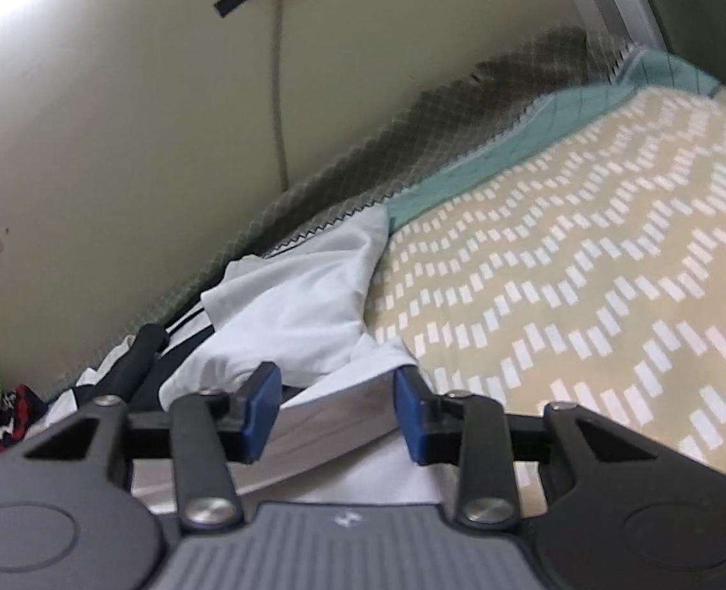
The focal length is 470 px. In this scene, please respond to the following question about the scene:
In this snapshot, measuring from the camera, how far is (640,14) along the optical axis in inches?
12.18

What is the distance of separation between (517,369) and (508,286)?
5.3 cm

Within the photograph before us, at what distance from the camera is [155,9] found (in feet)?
1.25

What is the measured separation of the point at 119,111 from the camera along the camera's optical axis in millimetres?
426

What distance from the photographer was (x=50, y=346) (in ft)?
1.80

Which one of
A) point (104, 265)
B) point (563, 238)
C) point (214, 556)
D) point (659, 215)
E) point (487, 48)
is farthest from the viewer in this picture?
point (104, 265)

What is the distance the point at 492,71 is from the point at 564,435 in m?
0.40

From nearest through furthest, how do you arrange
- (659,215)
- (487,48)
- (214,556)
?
(214,556), (659,215), (487,48)

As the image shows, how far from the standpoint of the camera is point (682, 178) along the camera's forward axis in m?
0.18

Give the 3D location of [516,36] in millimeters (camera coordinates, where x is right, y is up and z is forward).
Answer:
(155, 256, 410)

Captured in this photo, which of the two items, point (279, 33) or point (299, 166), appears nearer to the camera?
point (279, 33)

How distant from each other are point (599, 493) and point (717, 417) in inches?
2.82

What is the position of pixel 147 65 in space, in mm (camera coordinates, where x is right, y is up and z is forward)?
(-218, 229, 408)

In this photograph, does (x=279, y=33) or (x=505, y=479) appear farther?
(x=279, y=33)

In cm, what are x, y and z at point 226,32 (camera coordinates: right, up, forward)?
(-13.3, 25.3, 40.1)

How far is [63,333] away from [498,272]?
1.841 ft

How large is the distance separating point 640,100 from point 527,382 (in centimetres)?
23.5

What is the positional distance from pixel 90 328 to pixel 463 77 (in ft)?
1.73

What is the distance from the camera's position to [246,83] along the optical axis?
0.42 meters

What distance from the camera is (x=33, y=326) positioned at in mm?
534

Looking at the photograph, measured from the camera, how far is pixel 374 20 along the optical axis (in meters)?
0.40

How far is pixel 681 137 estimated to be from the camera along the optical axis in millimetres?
206

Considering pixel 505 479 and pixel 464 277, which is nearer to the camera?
pixel 505 479
